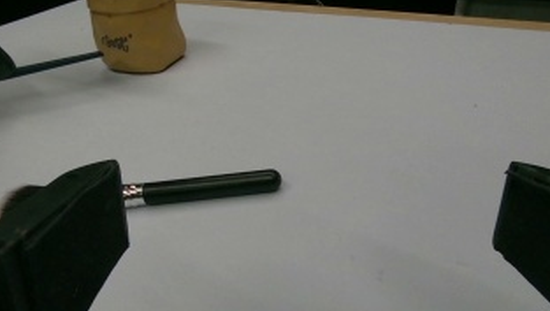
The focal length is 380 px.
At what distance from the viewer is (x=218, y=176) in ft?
0.678

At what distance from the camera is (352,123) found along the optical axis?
0.257m

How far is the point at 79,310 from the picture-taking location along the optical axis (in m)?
0.070

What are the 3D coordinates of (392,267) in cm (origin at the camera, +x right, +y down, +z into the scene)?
(5.0, 4.8, 16.2)

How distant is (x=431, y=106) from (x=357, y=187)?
101mm

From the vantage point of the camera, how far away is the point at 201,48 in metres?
0.406

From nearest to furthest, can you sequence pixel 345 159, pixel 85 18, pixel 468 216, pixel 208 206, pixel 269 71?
pixel 468 216 → pixel 208 206 → pixel 345 159 → pixel 269 71 → pixel 85 18

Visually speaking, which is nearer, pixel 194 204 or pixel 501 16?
pixel 194 204

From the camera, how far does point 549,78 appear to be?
282mm

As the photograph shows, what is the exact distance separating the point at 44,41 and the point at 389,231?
1.607 ft

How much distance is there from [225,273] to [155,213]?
0.060m

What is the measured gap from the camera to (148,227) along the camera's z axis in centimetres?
19.6

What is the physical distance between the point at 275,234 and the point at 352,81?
16.9 centimetres

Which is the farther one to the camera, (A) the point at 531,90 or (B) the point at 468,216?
(A) the point at 531,90

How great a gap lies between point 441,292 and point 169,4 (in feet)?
1.047

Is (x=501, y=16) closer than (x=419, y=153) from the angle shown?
No

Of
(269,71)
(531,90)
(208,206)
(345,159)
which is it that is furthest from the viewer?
(269,71)

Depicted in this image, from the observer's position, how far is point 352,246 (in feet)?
0.568

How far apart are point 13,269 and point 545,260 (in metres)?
0.098

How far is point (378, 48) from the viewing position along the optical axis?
36.0 centimetres

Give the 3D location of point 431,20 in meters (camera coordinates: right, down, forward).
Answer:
(0.195, -0.169, 0.475)

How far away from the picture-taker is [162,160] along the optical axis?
0.245m

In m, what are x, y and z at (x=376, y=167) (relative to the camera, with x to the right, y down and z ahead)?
(0.058, 0.007, 0.217)
